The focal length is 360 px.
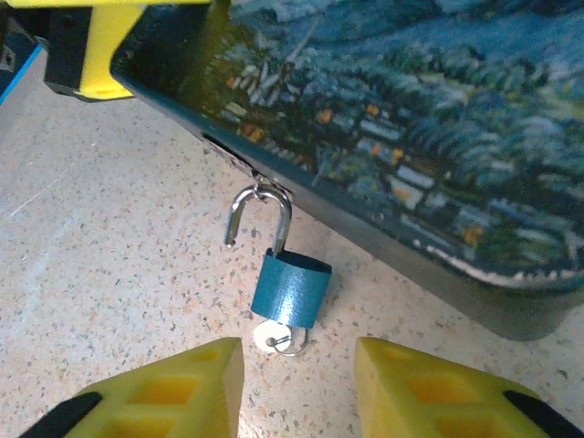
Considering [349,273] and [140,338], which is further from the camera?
[140,338]

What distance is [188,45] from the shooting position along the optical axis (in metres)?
0.115

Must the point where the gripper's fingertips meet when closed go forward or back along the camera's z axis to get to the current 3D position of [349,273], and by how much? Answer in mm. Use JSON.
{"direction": "forward", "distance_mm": 46}

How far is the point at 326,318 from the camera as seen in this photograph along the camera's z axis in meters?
0.136

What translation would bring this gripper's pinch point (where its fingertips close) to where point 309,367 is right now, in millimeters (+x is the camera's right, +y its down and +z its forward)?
(5, 19, 39)

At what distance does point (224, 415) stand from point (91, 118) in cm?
32.7

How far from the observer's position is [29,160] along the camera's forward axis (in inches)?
14.15

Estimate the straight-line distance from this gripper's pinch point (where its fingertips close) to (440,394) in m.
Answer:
0.035

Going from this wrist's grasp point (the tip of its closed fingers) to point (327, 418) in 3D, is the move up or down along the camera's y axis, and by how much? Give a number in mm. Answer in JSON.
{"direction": "down", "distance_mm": 33}

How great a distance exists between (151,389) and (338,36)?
0.284 ft

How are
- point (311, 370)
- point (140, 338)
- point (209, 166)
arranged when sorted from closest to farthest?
point (311, 370) → point (140, 338) → point (209, 166)

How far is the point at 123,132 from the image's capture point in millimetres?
278

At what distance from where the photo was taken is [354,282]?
136 millimetres

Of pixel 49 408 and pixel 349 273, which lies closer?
pixel 349 273

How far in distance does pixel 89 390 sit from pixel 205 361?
0.022 meters

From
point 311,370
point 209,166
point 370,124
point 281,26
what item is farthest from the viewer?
point 209,166

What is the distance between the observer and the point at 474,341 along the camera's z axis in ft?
0.358

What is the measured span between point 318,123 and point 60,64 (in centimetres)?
16.8

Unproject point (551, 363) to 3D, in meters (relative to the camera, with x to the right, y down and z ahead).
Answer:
(0.072, 0.039, 0.098)

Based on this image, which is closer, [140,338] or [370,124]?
[370,124]

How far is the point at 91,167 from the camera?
0.283 m

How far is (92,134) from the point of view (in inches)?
12.06

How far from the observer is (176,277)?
7.30 inches

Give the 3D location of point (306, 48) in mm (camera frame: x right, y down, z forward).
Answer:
(3, -42, 86)

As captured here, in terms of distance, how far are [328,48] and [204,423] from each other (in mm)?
81

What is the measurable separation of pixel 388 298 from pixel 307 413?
0.050m

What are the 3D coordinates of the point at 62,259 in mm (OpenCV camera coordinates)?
(-164, 26, 251)
